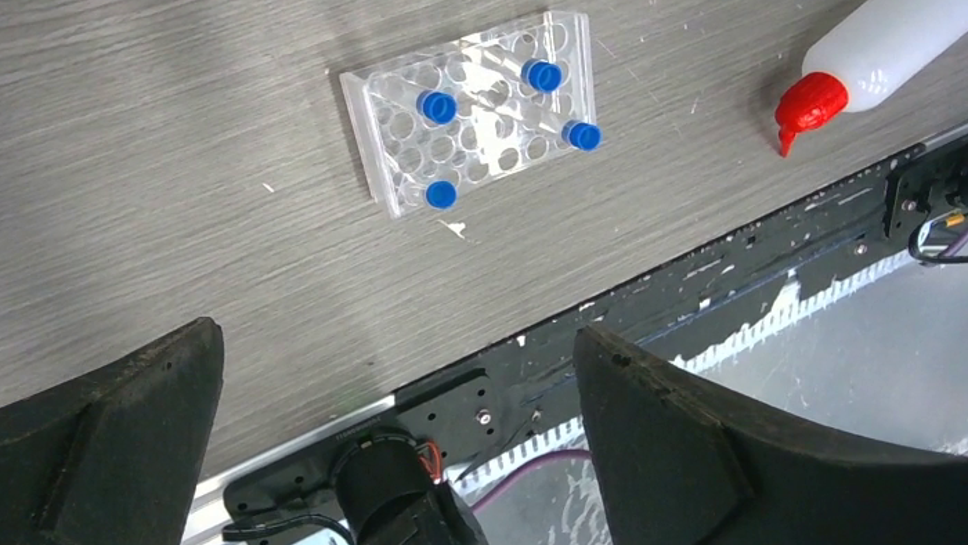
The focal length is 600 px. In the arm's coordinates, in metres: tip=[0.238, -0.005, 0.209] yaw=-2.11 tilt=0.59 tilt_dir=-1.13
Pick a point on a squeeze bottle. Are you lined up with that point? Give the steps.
Squeeze bottle: at (913, 18)
Spot straight below the gripper: (271, 158)
Gap right in the image ≈ 0.416 m
Gap up in the image ≈ 0.072 m
Image right, in the arm's axes = (cos(yaw), sin(yaw)) = (cos(-2.11), sin(-2.11)) = (-0.513, -0.858)
Image up, in the arm's axes = (-sin(yaw), cos(yaw)) = (0.858, -0.513)
Move = gap right * image right + gap up * image up = 0.416 * (-0.513, -0.858) + 0.072 * (0.858, -0.513) = (-0.152, -0.394) m
Goal = tip + move = (0.238, -0.005) + (-0.152, -0.394) = (0.086, -0.399) m
Distance to move = sqrt((-0.152)^2 + (-0.394)^2) = 0.422 m
Lined up (within 0.02 m)? 0.422 >= 0.02, so no
